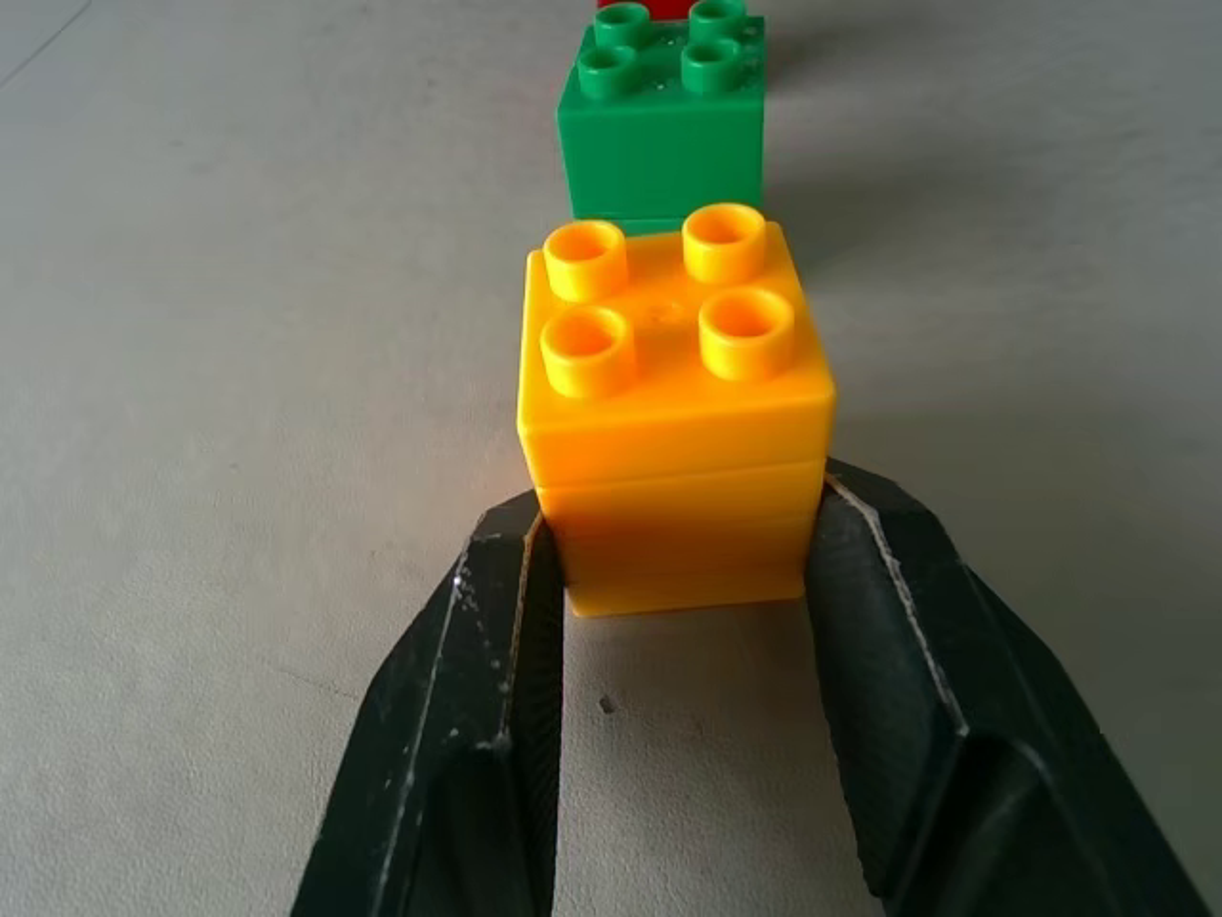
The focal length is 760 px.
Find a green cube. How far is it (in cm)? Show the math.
Position in the image: (659, 115)
Opposite edges: (558, 115), (762, 115)
Size in pixels = 762 − 558 = 204 px
Real size ≈ 3.1 cm
Depth = focal length × real size / size in pixels = 760 × 3.1 / 204 = 11.5 cm
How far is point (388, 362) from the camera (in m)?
0.140
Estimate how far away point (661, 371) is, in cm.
8.0
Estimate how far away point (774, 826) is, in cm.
8.5
